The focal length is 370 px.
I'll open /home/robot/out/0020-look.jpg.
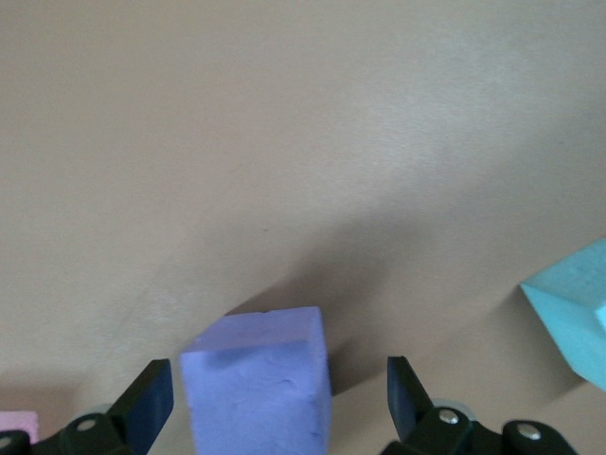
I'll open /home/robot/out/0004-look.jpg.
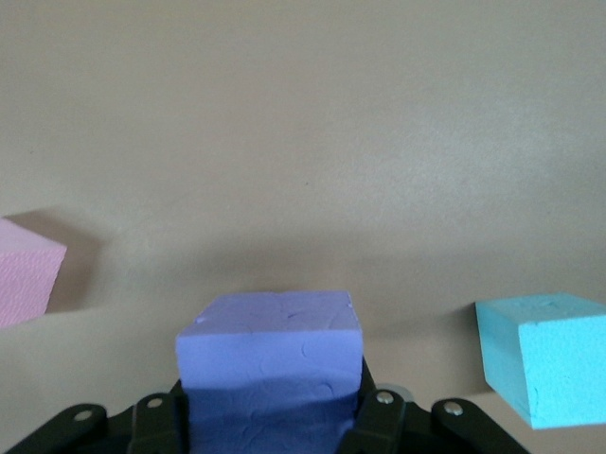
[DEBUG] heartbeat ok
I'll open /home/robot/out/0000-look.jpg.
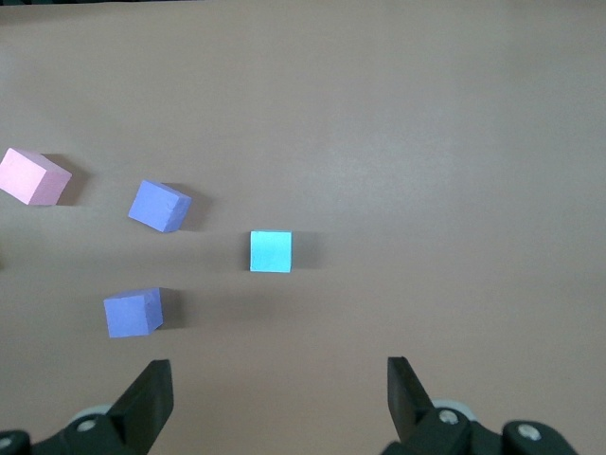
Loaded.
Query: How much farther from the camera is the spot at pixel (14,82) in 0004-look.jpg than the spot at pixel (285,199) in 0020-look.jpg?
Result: 7 centimetres
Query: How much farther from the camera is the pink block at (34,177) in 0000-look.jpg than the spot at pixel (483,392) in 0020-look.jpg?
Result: 32 centimetres
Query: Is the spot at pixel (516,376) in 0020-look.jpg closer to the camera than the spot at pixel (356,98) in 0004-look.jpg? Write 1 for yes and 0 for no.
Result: 1
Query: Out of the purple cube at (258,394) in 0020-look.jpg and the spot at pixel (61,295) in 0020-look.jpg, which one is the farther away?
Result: the spot at pixel (61,295) in 0020-look.jpg
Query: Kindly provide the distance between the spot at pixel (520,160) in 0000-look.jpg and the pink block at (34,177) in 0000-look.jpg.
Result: 75 centimetres
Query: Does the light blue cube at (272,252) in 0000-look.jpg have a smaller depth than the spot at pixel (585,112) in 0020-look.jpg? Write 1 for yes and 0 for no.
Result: 0
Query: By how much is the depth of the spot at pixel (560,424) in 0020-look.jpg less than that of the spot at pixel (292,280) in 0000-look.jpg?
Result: 39 centimetres
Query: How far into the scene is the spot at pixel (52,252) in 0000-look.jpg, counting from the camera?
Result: 60 centimetres
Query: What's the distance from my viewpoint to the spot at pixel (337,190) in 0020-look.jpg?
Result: 21 centimetres
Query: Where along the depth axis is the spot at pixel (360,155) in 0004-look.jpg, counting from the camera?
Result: 27 centimetres
